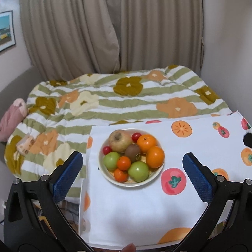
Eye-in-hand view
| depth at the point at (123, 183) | 11.5 inches |
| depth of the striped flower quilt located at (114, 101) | 34.6 inches |
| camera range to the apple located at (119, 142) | 13.1 inches |
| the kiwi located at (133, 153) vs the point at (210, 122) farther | the point at (210, 122) |
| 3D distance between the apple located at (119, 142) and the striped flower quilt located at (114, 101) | 23.5 inches |
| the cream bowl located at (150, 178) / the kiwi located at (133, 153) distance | 3.1 inches |
